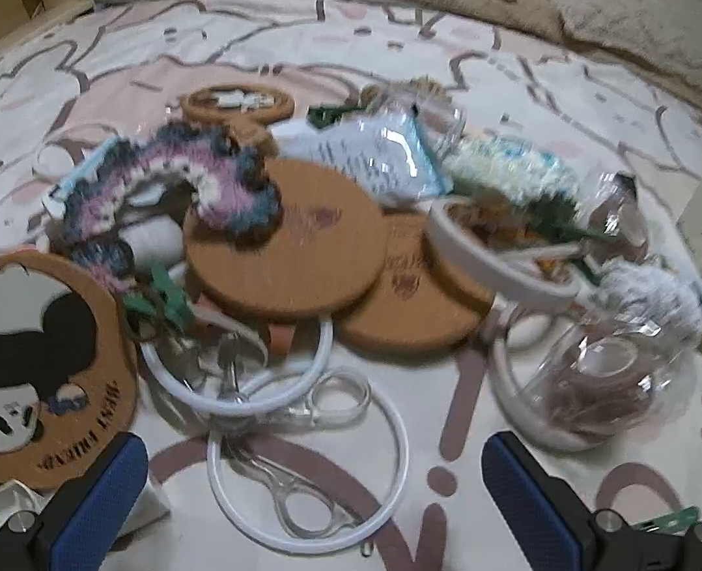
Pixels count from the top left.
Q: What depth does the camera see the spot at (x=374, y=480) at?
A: 0.146 meters.
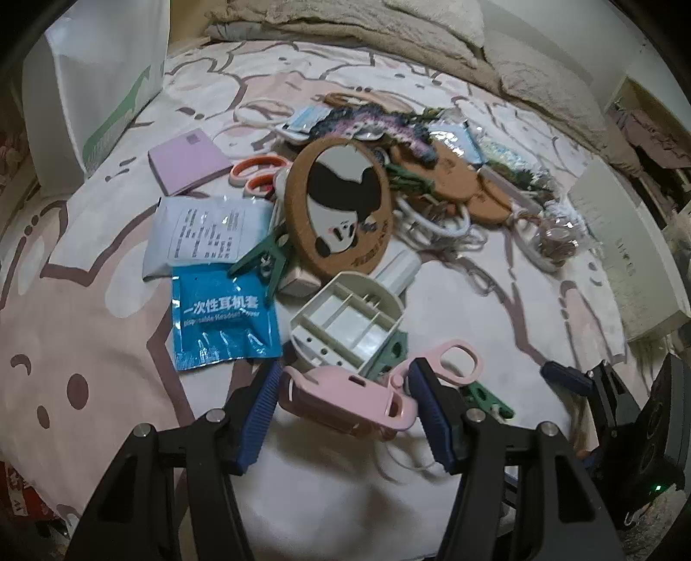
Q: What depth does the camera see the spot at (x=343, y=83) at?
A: 0.369 meters.
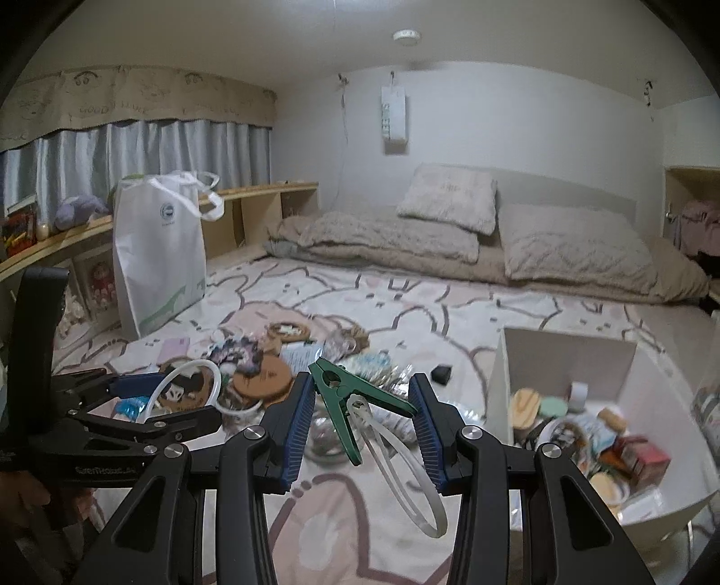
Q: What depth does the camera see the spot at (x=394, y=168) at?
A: 1.245 meters.
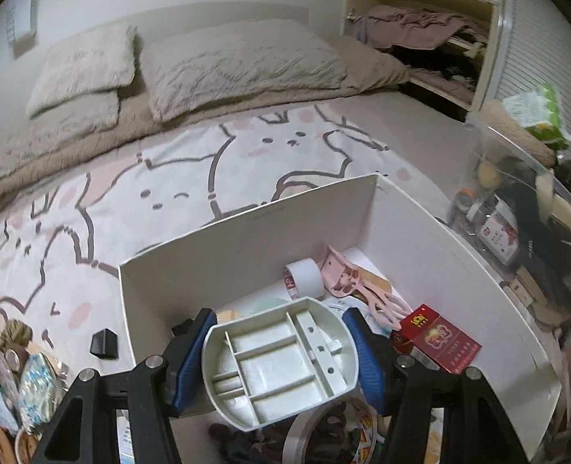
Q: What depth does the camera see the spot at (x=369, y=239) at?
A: 0.299 meters.
